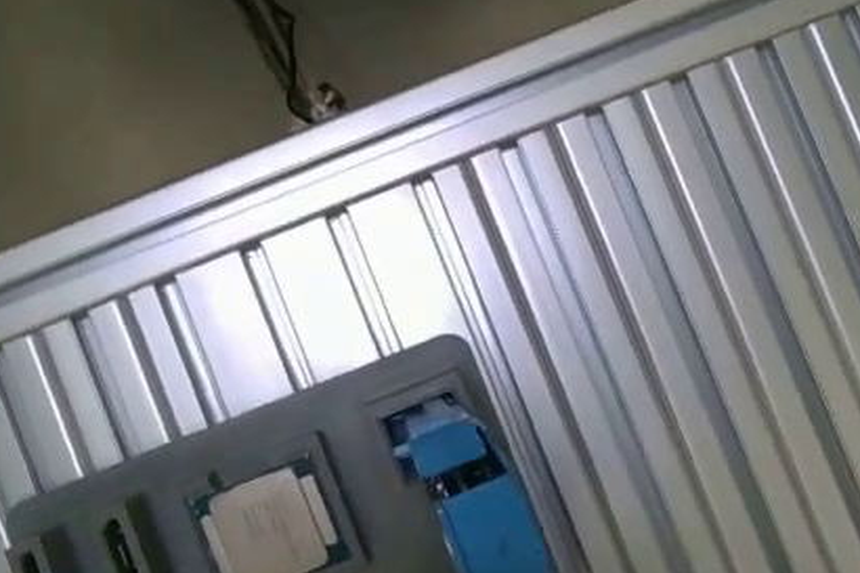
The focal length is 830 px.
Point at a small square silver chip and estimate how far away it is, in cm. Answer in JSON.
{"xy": [273, 529], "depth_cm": 32.4}
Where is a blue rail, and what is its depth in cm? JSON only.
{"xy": [477, 513], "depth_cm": 18.7}
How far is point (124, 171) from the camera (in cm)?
119.9
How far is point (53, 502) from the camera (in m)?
0.340
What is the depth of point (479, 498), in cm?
18.7
